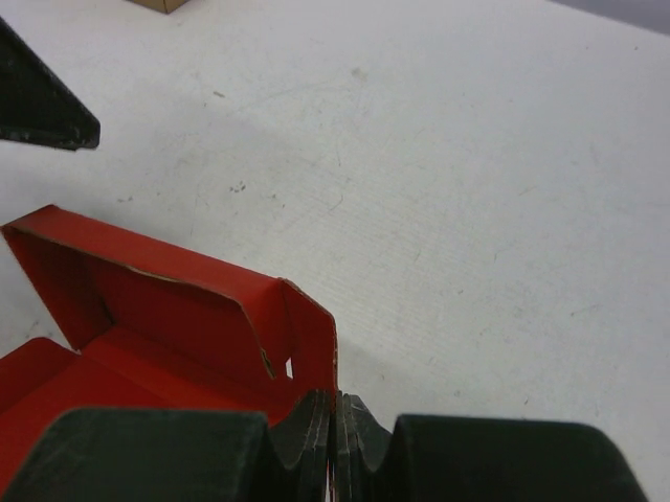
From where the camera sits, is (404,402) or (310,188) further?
(310,188)

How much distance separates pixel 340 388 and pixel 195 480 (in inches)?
7.83

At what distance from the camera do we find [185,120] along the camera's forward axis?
0.34m

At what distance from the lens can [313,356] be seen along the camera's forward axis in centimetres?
14.9

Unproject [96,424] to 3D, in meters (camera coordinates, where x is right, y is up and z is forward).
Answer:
(-0.020, -0.015, 0.034)

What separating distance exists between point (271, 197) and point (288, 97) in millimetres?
113

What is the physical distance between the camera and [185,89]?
1.171 feet

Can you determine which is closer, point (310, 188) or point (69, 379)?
point (69, 379)

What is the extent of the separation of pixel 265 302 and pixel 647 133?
38.0 cm

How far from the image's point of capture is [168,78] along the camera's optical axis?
1.195ft

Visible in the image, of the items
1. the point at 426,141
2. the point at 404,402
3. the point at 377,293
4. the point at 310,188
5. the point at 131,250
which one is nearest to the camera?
the point at 131,250

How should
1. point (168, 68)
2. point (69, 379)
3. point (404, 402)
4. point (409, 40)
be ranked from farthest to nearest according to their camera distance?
point (409, 40) > point (168, 68) > point (404, 402) > point (69, 379)

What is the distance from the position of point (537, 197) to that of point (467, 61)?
0.17 m

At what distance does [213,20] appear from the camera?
42.0 cm

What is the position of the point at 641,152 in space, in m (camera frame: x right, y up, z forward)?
(0.254, 0.080, 0.336)

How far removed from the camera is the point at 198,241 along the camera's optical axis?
0.27 metres

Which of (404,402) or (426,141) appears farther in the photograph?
(426,141)

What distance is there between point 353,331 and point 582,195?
0.21 metres

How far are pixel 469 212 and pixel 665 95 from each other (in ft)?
0.85

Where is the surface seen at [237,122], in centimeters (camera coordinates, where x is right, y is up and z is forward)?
(-7.8, 10.4, 33.6)

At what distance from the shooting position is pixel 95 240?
15.4 cm

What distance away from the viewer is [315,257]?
0.27m

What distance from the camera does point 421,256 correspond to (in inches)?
10.65
